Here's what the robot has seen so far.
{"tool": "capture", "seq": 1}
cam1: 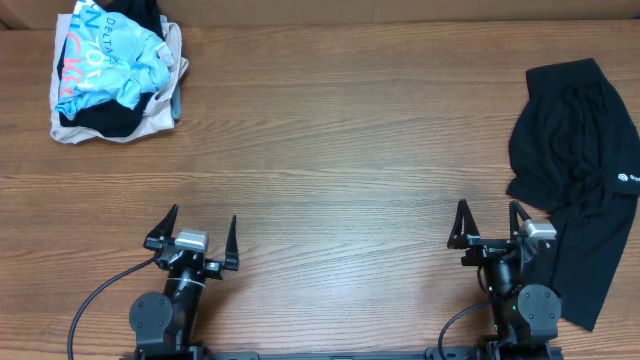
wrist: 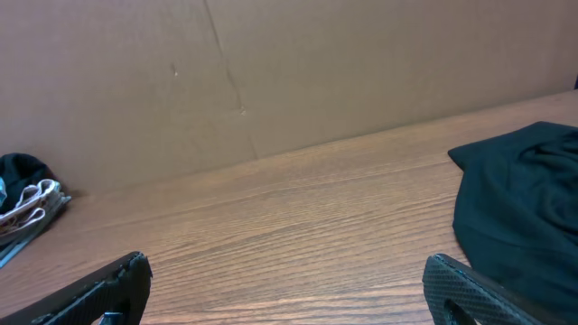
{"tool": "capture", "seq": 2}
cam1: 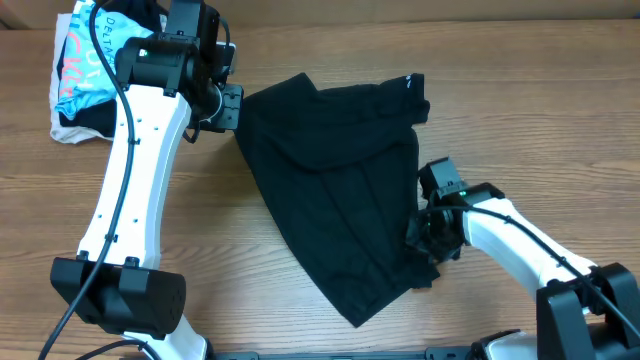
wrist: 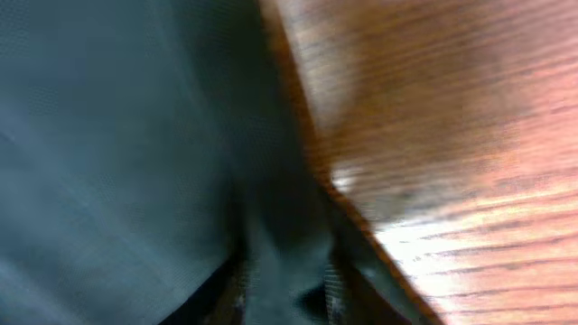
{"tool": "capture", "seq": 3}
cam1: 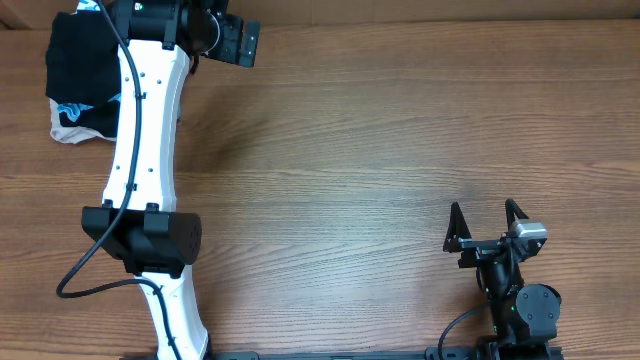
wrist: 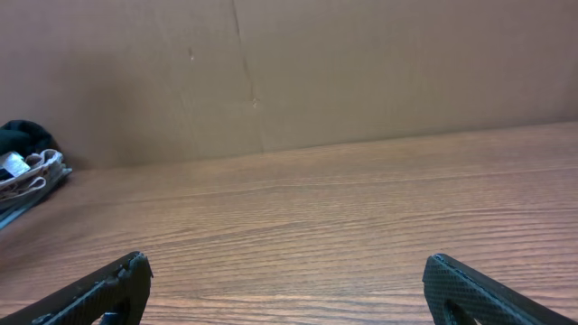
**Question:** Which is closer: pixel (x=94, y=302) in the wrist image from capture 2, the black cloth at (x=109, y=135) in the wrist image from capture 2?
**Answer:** The black cloth at (x=109, y=135) in the wrist image from capture 2, it seems.

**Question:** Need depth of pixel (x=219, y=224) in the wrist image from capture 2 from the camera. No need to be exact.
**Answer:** Pixel (x=219, y=224) in the wrist image from capture 2 sits about 0.10 m away.

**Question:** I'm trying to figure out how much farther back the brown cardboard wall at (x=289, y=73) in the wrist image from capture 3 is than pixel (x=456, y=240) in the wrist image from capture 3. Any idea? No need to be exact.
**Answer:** 0.23 m behind.

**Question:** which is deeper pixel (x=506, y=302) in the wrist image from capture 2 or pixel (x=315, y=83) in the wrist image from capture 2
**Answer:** Pixel (x=506, y=302) in the wrist image from capture 2, it's more distant.

